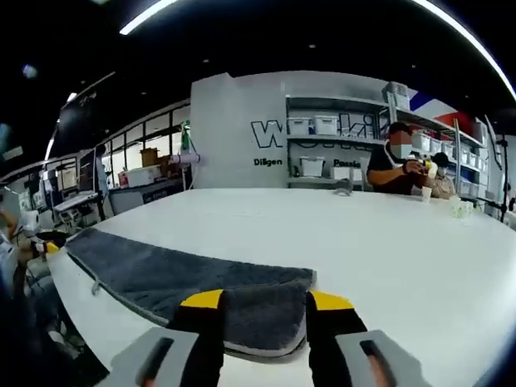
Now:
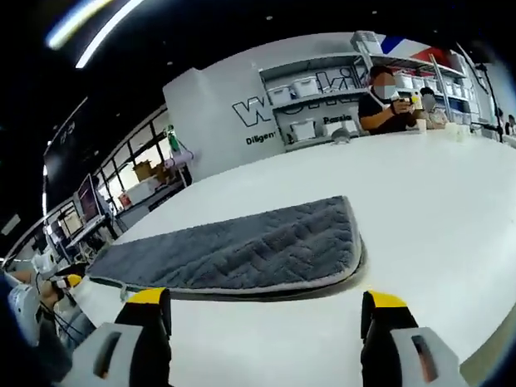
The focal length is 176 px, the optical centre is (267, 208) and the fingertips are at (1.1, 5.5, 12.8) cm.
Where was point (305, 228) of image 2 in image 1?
[266, 296]
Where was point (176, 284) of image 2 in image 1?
[143, 305]
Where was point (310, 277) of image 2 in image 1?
[252, 345]
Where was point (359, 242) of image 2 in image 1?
[304, 327]
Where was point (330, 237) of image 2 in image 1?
[283, 313]
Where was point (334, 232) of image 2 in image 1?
[288, 310]
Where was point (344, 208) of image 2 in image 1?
[308, 286]
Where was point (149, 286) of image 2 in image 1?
[119, 294]
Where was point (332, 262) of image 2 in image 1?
[275, 339]
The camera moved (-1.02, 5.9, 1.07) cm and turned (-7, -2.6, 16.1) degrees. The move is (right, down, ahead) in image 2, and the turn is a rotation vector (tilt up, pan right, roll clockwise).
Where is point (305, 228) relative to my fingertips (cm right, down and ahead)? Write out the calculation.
Match in image 1: (266, 296)
Lens distortion: too large to triangulate
Depth ≈ 20.9 cm
Right of the camera = (x - centre x) * depth / focal length = (305 - 267) * 20.9 / 176 = 4.5 cm
Down from the camera = (y - centre y) * depth / focal length = (228 - 208) * 20.9 / 176 = 2.4 cm
From the fingertips = (right, down, depth) - fingertips = (4.5, 2.4, 20.9) - (1.1, 5.5, 12.8) = (3.4, -3.1, 8.1) cm
If I closed now, would that point be between the fingertips? no
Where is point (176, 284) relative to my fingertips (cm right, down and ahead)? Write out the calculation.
Match in image 1: (143, 305)
Lens distortion: too large to triangulate
Depth ≈ 18.9 cm
Right of the camera ≈ -11.7 cm
Down from the camera ≈ 9.7 cm
From the fingertips = (right, down, depth) - fingertips = (-11.7, 9.7, 18.9) - (1.1, 5.5, 12.8) = (-12.8, 4.2, 6.1) cm
If I closed now, would that point be between the fingertips? no
